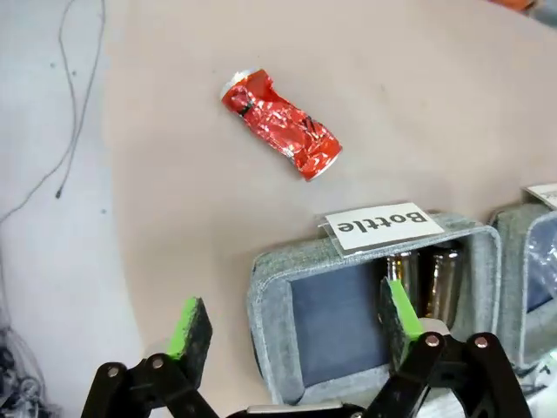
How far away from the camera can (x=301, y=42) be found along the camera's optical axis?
0.323m

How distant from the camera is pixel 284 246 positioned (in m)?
0.348

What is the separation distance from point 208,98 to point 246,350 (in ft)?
0.964

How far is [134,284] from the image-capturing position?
0.330 m

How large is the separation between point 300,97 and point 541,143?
0.429 m

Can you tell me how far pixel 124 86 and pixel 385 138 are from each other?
30.5 cm

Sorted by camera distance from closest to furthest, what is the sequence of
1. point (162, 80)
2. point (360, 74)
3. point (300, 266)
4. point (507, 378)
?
point (507, 378) < point (300, 266) < point (162, 80) < point (360, 74)

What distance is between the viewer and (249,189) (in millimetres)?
335

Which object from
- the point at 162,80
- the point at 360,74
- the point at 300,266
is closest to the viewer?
the point at 300,266

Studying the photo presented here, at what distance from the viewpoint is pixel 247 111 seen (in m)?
0.292

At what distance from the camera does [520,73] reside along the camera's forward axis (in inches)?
14.69

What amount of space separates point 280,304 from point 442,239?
0.188 meters

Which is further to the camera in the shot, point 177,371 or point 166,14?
point 166,14

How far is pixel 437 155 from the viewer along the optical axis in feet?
1.192

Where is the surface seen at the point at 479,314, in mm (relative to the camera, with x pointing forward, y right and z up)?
(334, 259, -130)

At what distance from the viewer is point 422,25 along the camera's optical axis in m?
0.341

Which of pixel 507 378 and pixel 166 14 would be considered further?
pixel 166 14

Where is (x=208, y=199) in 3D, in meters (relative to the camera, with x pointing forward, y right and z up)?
(0.330, -0.075, 0.015)

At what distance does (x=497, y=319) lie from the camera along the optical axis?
0.351m

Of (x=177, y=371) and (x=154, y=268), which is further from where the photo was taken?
(x=154, y=268)

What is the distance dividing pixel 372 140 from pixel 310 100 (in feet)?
0.280

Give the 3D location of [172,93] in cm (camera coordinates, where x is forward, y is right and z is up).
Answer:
(31.1, -11.4, 12.9)

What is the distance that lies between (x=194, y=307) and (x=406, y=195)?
12.21 inches
